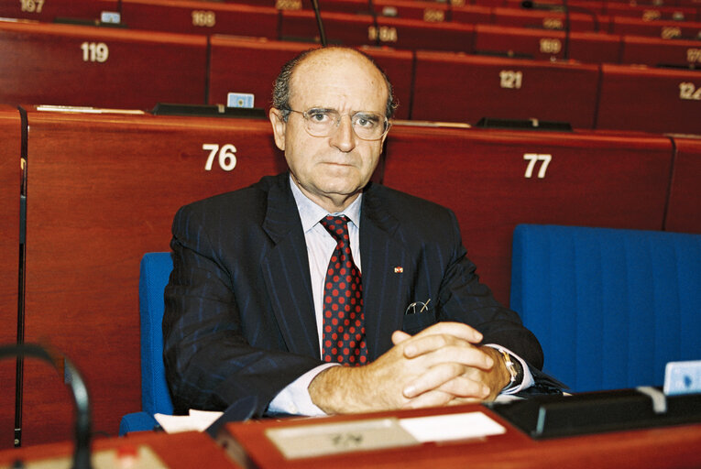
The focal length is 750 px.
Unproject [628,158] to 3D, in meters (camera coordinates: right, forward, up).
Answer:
(0.78, 2.13, 0.21)

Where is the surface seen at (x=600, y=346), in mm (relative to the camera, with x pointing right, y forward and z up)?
(637, 1920, -286)

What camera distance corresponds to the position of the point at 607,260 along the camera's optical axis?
1913 millimetres

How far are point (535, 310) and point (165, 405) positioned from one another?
3.04 feet

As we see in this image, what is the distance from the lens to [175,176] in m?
1.84

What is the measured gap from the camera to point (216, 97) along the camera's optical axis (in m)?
3.49

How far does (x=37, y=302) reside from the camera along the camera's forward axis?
174cm

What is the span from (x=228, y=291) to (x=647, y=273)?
1085 mm

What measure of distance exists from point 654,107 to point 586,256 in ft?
7.98

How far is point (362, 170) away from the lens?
167 centimetres

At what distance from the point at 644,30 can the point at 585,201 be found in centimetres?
600

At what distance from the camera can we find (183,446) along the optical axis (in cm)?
66

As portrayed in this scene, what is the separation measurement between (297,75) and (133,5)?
3.76 meters

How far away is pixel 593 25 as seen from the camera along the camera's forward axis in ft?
24.1

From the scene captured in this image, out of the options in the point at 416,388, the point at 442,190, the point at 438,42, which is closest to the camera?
the point at 416,388

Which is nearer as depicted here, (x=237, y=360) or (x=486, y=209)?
(x=237, y=360)

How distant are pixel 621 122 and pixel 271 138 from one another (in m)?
2.70

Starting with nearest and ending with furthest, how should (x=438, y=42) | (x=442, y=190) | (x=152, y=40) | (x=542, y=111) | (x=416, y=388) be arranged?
(x=416, y=388), (x=442, y=190), (x=152, y=40), (x=542, y=111), (x=438, y=42)

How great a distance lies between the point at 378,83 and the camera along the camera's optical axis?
171cm

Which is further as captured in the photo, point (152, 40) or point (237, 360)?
point (152, 40)

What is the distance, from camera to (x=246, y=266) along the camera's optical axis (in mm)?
1555

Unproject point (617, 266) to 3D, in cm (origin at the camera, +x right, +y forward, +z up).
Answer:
(68, 192, -8)

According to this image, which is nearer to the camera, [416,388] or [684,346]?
[416,388]
